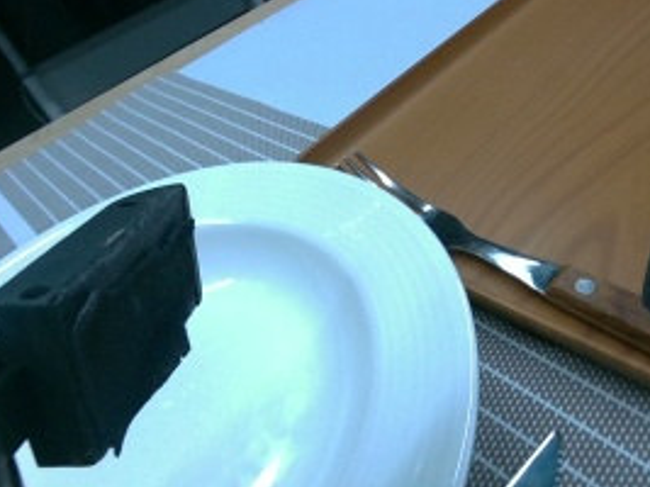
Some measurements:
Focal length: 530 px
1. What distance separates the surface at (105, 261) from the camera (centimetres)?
8 cm.
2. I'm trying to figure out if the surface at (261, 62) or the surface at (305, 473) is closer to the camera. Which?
The surface at (305, 473).
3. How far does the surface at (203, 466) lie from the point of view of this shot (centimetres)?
17 cm.
